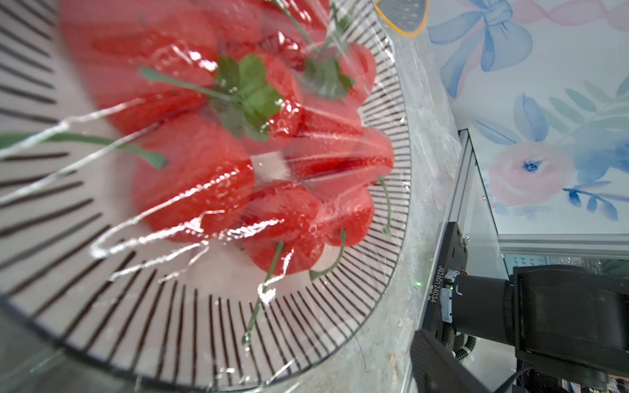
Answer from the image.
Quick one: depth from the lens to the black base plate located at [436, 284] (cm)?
27.7 centimeters.
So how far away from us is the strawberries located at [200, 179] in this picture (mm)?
79 millimeters.
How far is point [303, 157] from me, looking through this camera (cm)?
11.9 centimeters.
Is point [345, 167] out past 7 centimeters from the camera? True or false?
True.
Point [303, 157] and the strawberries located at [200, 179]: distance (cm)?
5.3 centimeters.
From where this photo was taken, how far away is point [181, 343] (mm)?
81 millimeters.
